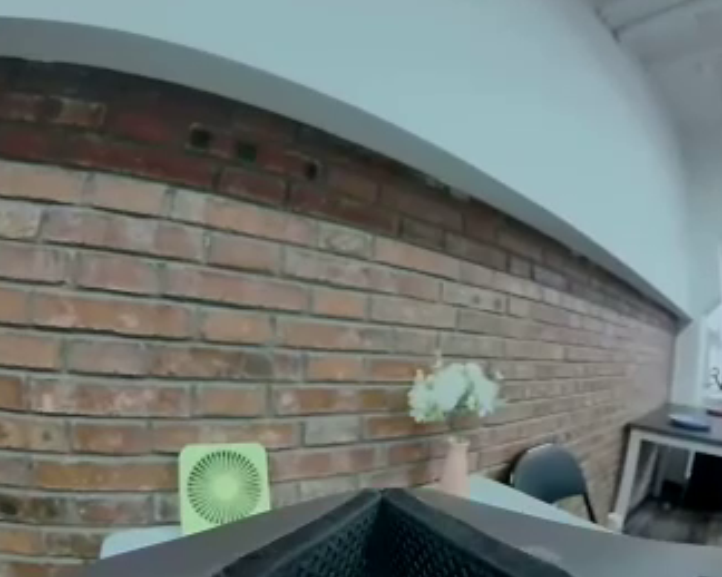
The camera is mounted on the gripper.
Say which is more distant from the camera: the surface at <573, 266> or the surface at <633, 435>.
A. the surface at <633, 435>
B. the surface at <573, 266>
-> A.
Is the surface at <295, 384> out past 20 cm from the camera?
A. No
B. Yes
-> B.
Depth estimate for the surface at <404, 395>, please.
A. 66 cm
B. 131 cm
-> A.
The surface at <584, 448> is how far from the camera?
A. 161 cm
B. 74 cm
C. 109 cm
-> C.
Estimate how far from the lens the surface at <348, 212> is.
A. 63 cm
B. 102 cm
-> A.
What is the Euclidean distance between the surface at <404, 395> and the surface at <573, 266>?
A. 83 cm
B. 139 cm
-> A.
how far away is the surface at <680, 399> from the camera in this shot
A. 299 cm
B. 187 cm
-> B.
